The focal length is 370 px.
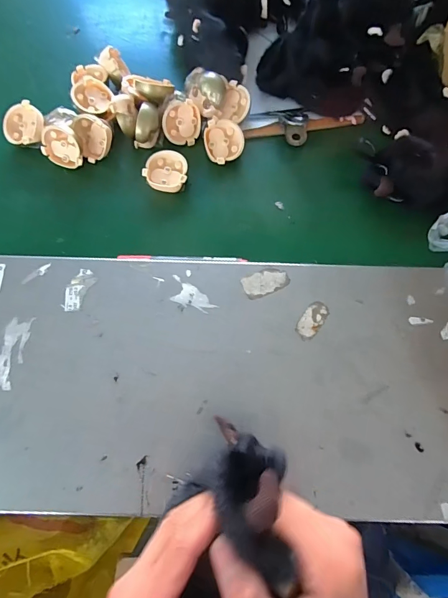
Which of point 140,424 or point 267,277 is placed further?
point 267,277

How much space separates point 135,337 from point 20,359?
0.369ft

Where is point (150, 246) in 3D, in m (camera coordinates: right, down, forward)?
(-0.086, -0.061, 0.432)

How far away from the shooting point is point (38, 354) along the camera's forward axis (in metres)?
0.36

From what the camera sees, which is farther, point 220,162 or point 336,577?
point 220,162

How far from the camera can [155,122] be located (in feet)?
1.45

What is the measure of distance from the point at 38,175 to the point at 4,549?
0.48m

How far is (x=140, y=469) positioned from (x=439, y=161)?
0.43m

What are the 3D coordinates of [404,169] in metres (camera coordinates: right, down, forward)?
(0.199, -0.142, 0.406)

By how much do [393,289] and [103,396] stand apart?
12.19 inches

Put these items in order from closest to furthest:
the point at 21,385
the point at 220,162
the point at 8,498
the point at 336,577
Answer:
the point at 336,577, the point at 8,498, the point at 21,385, the point at 220,162

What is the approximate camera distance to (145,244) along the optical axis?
17.00 inches

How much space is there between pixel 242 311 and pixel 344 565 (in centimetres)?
22.8

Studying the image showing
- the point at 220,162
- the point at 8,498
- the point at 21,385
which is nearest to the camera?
the point at 8,498

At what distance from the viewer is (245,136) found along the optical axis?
1.505 feet

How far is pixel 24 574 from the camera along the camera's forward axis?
573 millimetres

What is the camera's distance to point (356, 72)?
439 mm

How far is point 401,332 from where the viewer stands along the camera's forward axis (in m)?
0.37

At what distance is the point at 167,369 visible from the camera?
1.150ft

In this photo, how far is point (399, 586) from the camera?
1.484 feet

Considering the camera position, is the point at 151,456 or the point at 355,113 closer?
the point at 151,456

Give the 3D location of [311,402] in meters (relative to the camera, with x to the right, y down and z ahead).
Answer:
(0.083, 0.098, 0.347)

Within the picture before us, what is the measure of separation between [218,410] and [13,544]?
0.39 metres
